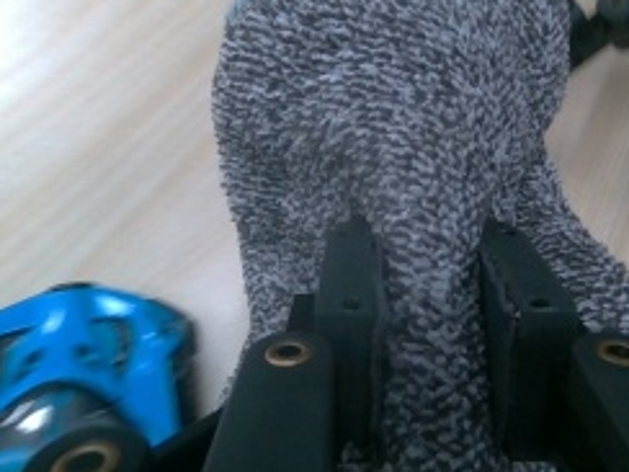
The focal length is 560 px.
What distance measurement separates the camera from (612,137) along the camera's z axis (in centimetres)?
23.2

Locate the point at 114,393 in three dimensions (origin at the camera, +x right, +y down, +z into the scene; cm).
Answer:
(-5.1, 4.1, 15.0)

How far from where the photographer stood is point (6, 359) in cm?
15.4

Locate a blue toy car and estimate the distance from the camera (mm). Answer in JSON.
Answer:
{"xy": [34, 385], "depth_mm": 149}

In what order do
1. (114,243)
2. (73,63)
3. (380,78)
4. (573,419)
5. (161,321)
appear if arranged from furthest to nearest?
(73,63) > (114,243) > (161,321) > (380,78) > (573,419)

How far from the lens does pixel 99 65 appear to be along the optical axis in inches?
9.00

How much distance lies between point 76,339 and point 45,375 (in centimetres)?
1.2

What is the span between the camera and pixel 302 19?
0.305 ft

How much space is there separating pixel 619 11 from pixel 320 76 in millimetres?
112

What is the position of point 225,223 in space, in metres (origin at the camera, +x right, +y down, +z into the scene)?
(-0.031, -0.005, 0.201)

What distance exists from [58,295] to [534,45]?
14.2 centimetres

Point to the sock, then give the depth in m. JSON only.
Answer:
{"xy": [403, 163], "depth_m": 0.082}

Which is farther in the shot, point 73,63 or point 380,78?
point 73,63

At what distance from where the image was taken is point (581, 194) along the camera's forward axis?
0.712ft

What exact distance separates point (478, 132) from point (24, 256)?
0.160m

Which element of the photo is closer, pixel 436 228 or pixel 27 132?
pixel 436 228

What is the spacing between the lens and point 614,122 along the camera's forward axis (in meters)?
0.236

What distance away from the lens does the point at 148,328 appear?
162 mm

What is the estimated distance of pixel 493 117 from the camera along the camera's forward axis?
88 millimetres
